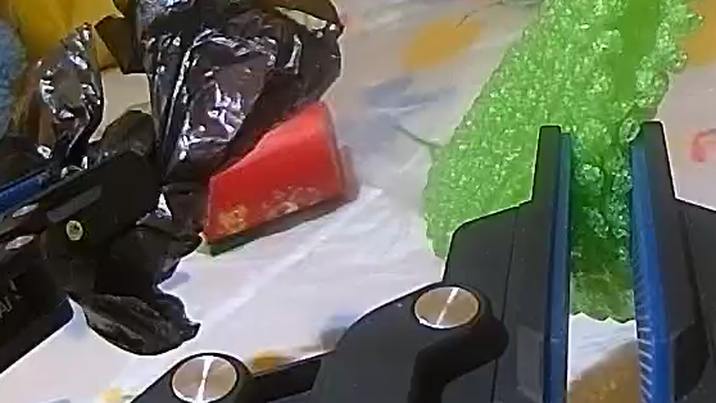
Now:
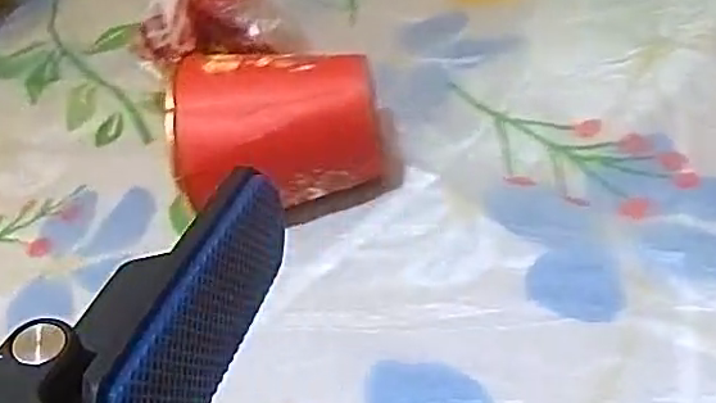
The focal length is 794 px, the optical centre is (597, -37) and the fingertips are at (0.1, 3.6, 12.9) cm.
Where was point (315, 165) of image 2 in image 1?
[288, 187]
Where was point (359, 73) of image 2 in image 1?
[322, 119]
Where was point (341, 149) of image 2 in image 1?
[309, 176]
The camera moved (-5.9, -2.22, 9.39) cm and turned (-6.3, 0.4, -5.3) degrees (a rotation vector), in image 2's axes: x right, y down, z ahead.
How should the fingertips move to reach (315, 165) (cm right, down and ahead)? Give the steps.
Same point in image 1: (288, 187)
Lens distortion: significant, but it mostly cancels in the depth
With the camera's turn undone = (288, 187) rotated by (6.3, -0.4, 5.3) degrees = (274, 67)
Disparity in y = 67 - 165 = -98 px
Pixels from centre = 67 - (-37) = 104 px
Depth = (focal length * move down - pixels from centre * move ahead) / disparity = (794 * (-2.22) - 104 * 9.39) / (-98) = (-1762.68 - 976.56) / (-98) = -2739.24 / (-98) = 28.0 cm
Right of the camera ~ -10.7 cm
Down from the camera ~ 7.7 cm
Offset = (right, down, depth) - fingertips = (-10.7, 7.7, 28.0) - (0.1, 3.6, 12.9) = (-10.8, 4.1, 15.1) cm
Between the fingers? no
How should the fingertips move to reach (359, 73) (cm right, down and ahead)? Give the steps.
Same point in image 1: (322, 119)
Lens distortion: significant, but it mostly cancels in the depth
With the camera's turn undone = (322, 119) rotated by (6.3, -0.4, 5.3) degrees = (310, 4)
Disparity in y = 4 - 73 = -69 px
Pixels from centre = 4 - (-37) = 41 px
Depth = (focal length * move down - pixels from centre * move ahead) / disparity = (794 * (-2.22) - 41 * 9.39) / (-69) = (-1762.68 - 384.99) / (-69) = -2147.67 / (-69) = 31.1 cm
Right of the camera ~ -9.6 cm
Down from the camera ~ 4.5 cm
Offset = (right, down, depth) - fingertips = (-9.6, 4.5, 31.1) - (0.1, 3.6, 12.9) = (-9.7, 0.9, 18.2) cm
Between the fingers? no
